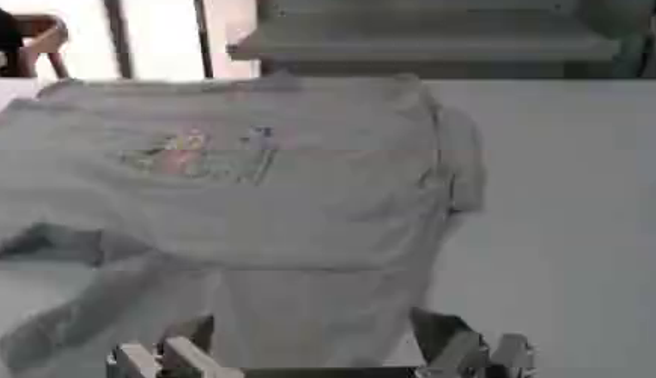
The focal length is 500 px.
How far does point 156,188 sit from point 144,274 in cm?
13.4

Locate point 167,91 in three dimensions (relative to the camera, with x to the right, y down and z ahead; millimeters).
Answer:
(-228, -137, 706)

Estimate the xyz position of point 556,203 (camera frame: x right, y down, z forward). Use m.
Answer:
(0.173, 0.011, 0.387)

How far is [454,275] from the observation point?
310 mm

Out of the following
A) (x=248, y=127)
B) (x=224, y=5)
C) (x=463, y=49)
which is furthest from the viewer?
(x=224, y=5)

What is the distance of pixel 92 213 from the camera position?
39.2 centimetres

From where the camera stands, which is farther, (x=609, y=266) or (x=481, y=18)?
(x=481, y=18)

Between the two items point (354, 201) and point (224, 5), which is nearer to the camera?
point (354, 201)

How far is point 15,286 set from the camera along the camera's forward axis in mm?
311

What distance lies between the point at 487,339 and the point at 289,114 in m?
0.394

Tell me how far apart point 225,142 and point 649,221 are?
37.6 centimetres

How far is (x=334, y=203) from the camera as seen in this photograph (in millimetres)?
398

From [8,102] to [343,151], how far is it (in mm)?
529

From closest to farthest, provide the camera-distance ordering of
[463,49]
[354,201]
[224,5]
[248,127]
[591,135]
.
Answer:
1. [354,201]
2. [591,135]
3. [248,127]
4. [463,49]
5. [224,5]

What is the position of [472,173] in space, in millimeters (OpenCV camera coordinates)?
(123, -13, 437)

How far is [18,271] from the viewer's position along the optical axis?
32.6 cm

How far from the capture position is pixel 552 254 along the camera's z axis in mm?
327

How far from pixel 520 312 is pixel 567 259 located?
6.7cm

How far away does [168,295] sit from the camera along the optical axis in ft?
0.986

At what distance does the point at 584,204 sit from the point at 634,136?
6.57 inches

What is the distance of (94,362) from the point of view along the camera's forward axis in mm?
250

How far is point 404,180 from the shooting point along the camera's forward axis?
430 mm

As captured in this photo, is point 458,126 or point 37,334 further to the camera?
point 458,126
